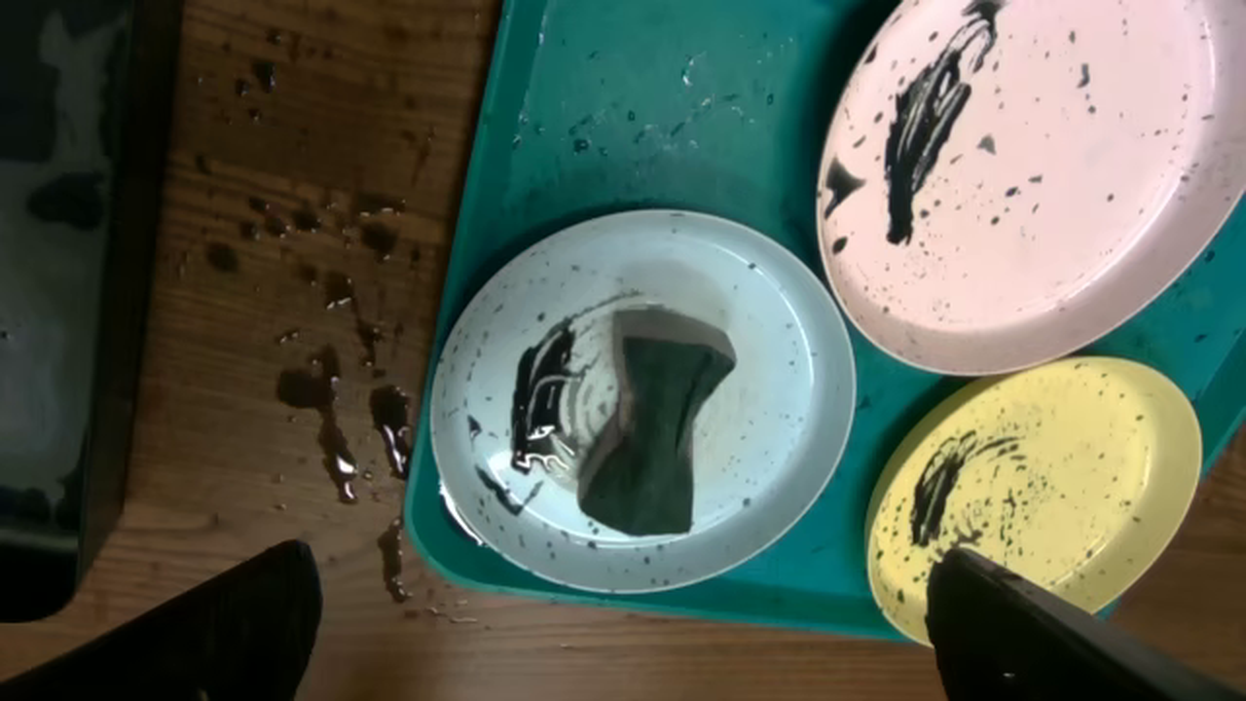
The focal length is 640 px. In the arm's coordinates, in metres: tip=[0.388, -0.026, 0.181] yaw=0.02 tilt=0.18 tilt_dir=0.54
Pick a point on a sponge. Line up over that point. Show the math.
Sponge: at (659, 421)
Going straight down, the gripper lands at: (555, 276)
Offset right in the image ≈ 0.038 m
Offset up in the image ≈ -0.053 m
Image right, in the arm's axes = (cos(yaw), sin(yaw)) = (cos(0.02), sin(0.02)) = (1.000, 0.020)
Image up, in the arm's axes = (-sin(yaw), cos(yaw)) = (-0.020, 1.000)
Move = offset right × image right + offset up × image up = 0.038 × (1.000, 0.020) + (-0.053) × (-0.020, 1.000) = (0.039, -0.052) m
New position = tip + move = (0.388, -0.026) + (0.039, -0.052) = (0.427, -0.078) m
Distance to move = √(0.039² + (-0.052)²) = 0.065 m
Already lined up (within 0.02 m)? 0.065 ≥ 0.02, so no
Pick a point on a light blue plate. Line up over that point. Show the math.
Light blue plate: at (781, 390)
Going straight down, the gripper lands at: (555, 276)
Offset right in the image ≈ 0.105 m
Offset up in the image ≈ -0.058 m
Image right, in the arm's axes = (cos(yaw), sin(yaw)) = (cos(0.02), sin(0.02)) = (1.000, 0.020)
Image up, in the arm's axes = (-sin(yaw), cos(yaw)) = (-0.020, 1.000)
Move = offset right × image right + offset up × image up = 0.105 × (1.000, 0.020) + (-0.058) × (-0.020, 1.000) = (0.106, -0.056) m
New position = tip + move = (0.388, -0.026) + (0.106, -0.056) = (0.494, -0.082) m
Distance to move = √(0.106² + (-0.056)²) = 0.120 m
Already lined up (within 0.02 m)? 0.120 ≥ 0.02, so no
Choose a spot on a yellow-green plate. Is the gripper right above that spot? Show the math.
Yellow-green plate: at (1054, 495)
Going straight down, the gripper lands at: (555, 276)
Offset right in the image ≈ 0.274 m
Offset up in the image ≈ -0.134 m
Image right, in the arm's axes = (cos(yaw), sin(yaw)) = (cos(0.02), sin(0.02)) = (1.000, 0.020)
Image up, in the arm's axes = (-sin(yaw), cos(yaw)) = (-0.020, 1.000)
Move = offset right × image right + offset up × image up = 0.274 × (1.000, 0.020) + (-0.134) × (-0.020, 1.000) = (0.277, -0.129) m
New position = tip + move = (0.388, -0.026) + (0.277, -0.129) = (0.665, -0.155) m
Distance to move = √(0.277² + (-0.129)²) = 0.306 m
Lined up (within 0.02 m)? 0.306 ≥ 0.02, so no
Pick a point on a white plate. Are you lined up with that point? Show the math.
White plate: at (1030, 176)
Going straight down, the gripper lands at: (555, 276)
Offset right in the image ≈ 0.201 m
Offset up in the image ≈ 0.042 m
Image right, in the arm's axes = (cos(yaw), sin(yaw)) = (cos(0.02), sin(0.02)) = (1.000, 0.020)
Image up, in the arm's axes = (-sin(yaw), cos(yaw)) = (-0.020, 1.000)
Move = offset right × image right + offset up × image up = 0.201 × (1.000, 0.020) + 0.042 × (-0.020, 1.000) = (0.200, 0.046) m
New position = tip + move = (0.388, -0.026) + (0.200, 0.046) = (0.588, 0.020) m
Distance to move = √(0.200² + 0.046²) = 0.205 m
Lined up (within 0.02 m)? 0.205 ≥ 0.02, so no
